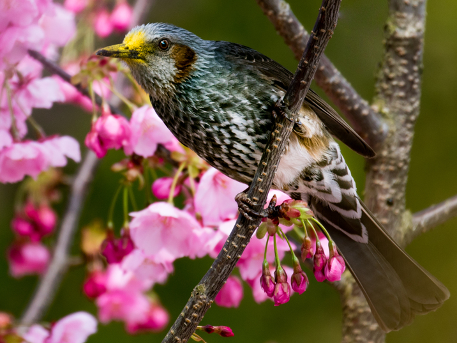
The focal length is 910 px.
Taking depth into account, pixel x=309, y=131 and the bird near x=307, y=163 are 24 millimeters apart.
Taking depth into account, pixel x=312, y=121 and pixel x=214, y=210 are 87 millimeters apart.
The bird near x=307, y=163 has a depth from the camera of 584 millimeters.
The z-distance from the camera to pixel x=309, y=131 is 572 millimeters.
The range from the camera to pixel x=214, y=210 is 591 millimeters.
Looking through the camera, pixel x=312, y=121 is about 580 millimeters away.
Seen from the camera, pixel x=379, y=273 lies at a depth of 599 millimeters.
